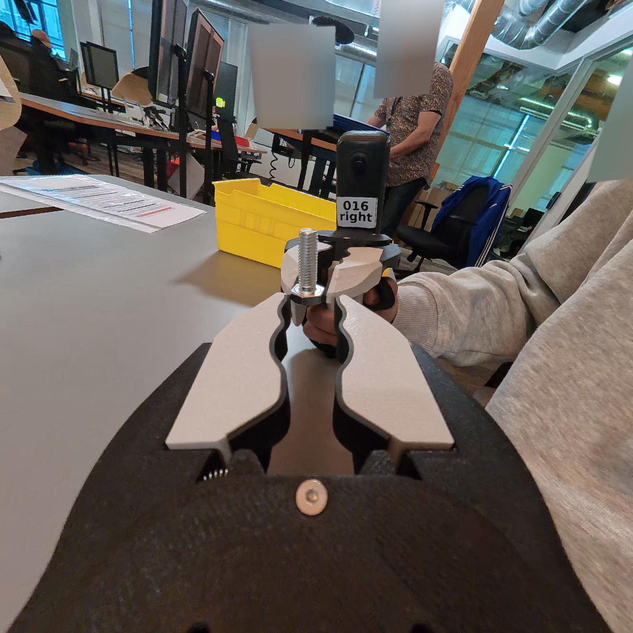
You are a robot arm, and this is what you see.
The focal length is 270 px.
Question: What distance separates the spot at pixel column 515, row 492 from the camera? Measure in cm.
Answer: 5.4 centimeters

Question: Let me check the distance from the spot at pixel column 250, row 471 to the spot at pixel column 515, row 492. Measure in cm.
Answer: 5.5 centimeters

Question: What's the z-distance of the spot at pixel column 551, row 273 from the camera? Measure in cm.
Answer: 30.6 centimeters

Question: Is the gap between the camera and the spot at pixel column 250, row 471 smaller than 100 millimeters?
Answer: Yes

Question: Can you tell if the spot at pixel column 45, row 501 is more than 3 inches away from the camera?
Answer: Yes

